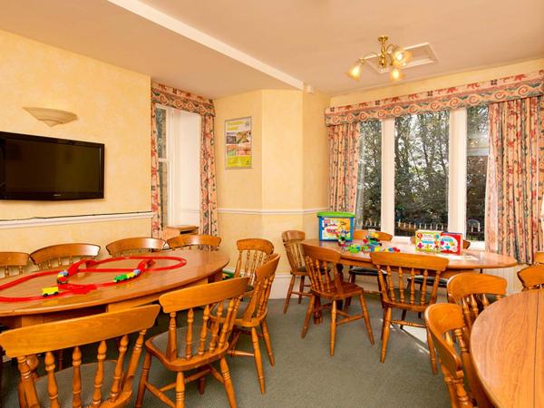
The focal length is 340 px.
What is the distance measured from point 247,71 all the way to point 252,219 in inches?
73.2

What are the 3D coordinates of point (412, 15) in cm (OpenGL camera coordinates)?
(114, 153, -279)

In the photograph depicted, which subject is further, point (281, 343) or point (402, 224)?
point (402, 224)

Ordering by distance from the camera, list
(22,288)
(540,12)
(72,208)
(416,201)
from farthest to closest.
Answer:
(416,201)
(72,208)
(540,12)
(22,288)

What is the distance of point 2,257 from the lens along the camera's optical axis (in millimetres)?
2531

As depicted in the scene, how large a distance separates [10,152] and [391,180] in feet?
13.9

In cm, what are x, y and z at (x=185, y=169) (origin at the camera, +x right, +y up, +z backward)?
(-126, 51, -502)

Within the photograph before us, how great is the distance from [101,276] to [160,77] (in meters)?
2.64

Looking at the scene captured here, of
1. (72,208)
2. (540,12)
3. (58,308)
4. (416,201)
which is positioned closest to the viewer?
(58,308)

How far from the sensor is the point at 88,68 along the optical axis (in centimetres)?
339

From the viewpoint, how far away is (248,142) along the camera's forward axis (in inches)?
180

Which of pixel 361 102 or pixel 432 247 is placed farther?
pixel 361 102

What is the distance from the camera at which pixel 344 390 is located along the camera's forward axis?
229cm

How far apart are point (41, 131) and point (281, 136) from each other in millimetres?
2611

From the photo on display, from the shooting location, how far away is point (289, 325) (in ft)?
11.2

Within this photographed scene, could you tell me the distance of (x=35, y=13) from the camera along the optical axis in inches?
101

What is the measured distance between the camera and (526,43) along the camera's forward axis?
3291 millimetres

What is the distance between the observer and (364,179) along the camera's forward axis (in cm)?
492

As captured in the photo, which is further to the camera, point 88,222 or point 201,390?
point 88,222

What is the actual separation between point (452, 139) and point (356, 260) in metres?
2.41

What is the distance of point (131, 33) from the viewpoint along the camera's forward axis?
2.89 meters

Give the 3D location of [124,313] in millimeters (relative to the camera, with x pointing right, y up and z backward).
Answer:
(-546, -405, -1273)

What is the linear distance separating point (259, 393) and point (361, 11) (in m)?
2.92
